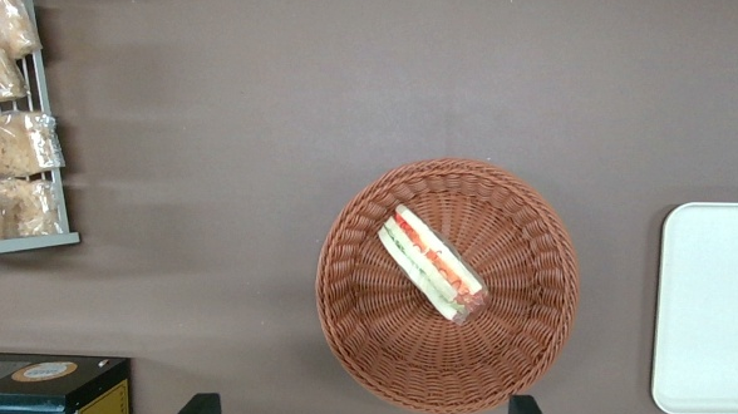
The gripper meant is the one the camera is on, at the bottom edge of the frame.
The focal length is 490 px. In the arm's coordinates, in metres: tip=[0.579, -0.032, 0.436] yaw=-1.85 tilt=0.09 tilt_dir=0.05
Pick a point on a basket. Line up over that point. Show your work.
Basket: at (365, 340)
Where the gripper would land: (401, 267)
Error right in the image ≈ -0.045 m
Error up in the image ≈ -0.096 m
Image right, in the arm's axes = (cos(yaw), sin(yaw)) = (cos(-1.85), sin(-1.85)) = (-0.276, -0.961)
Image up, in the arm's axes = (-sin(yaw), cos(yaw)) = (0.961, -0.276)
Move = error right × image right + error up × image up = -0.045 × (-0.276, -0.961) + (-0.096) × (0.961, -0.276) = (-0.080, 0.070) m
Goal = tip + move = (0.579, -0.032) + (-0.080, 0.070) = (0.499, 0.038) m
Length of the move = √((-0.080)² + 0.070²) = 0.106 m
Lined up to begin with (within 0.02 m)? 0.106 ≥ 0.02, so no
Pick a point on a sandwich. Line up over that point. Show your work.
Sandwich: at (432, 264)
Where the gripper would land: (401, 267)
Error right in the image ≈ 0.033 m
Error up in the image ≈ 0.006 m
Image right, in the arm's axes = (cos(yaw), sin(yaw)) = (cos(-1.85), sin(-1.85)) = (-0.276, -0.961)
Image up, in the arm's axes = (-sin(yaw), cos(yaw)) = (0.961, -0.276)
Move = error right × image right + error up × image up = 0.033 × (-0.276, -0.961) + 0.006 × (0.961, -0.276) = (-0.003, -0.033) m
Goal = tip + move = (0.579, -0.032) + (-0.003, -0.033) = (0.576, -0.065) m
Length of the move = √((-0.003)² + (-0.033)²) = 0.033 m
Lined up to begin with (within 0.02 m)? 0.033 ≥ 0.02, so no
